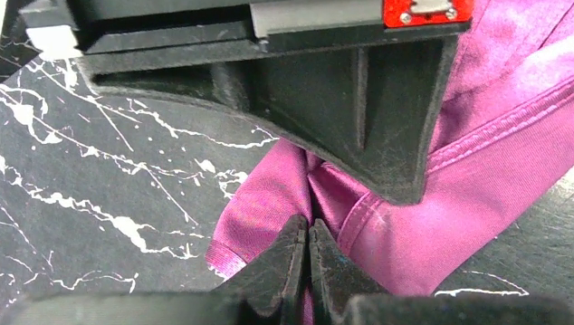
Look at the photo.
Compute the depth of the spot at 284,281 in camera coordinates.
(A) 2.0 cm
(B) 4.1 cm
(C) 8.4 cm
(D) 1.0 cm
(C) 8.4 cm
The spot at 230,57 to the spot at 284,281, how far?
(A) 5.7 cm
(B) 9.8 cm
(A) 5.7 cm
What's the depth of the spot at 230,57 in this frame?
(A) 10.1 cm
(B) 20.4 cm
(A) 10.1 cm
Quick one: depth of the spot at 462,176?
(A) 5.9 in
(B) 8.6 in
(A) 5.9 in
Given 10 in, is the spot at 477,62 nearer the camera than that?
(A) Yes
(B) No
(A) Yes
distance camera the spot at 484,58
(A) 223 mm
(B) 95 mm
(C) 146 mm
(C) 146 mm
